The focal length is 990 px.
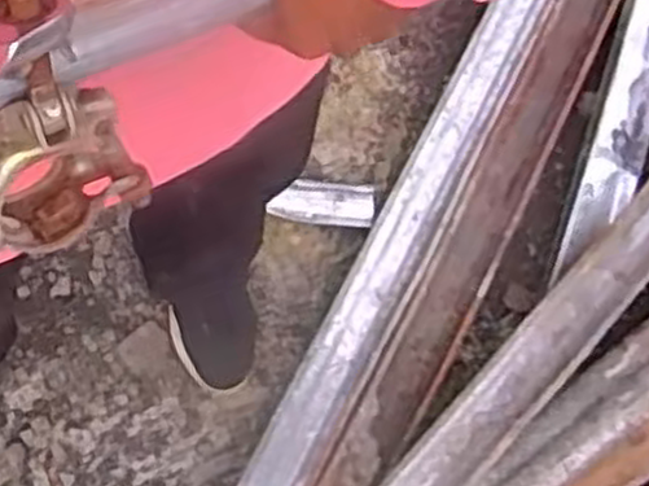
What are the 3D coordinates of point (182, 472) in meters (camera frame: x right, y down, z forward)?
(-0.187, 0.295, 1.302)

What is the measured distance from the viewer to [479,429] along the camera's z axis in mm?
1295

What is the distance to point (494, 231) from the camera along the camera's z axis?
4.658 feet

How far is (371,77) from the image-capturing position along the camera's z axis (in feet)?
4.95

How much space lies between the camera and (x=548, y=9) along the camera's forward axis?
4.989 feet

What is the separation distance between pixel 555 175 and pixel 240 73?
99.0 cm

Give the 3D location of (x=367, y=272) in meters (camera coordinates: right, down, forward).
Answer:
(0.057, 0.039, 1.395)

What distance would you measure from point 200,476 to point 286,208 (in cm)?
38.6

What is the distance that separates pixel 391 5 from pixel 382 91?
1092mm

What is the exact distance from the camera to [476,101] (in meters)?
1.49

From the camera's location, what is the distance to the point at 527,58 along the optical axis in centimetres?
151.2

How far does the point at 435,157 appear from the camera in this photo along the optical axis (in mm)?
1455

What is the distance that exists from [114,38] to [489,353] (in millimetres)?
1102

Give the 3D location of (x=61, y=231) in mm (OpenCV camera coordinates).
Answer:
(-118, -5, 433)

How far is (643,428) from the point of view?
130.8cm

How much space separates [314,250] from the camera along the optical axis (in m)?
1.42

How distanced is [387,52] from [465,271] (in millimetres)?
357

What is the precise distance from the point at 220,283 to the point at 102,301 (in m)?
0.19
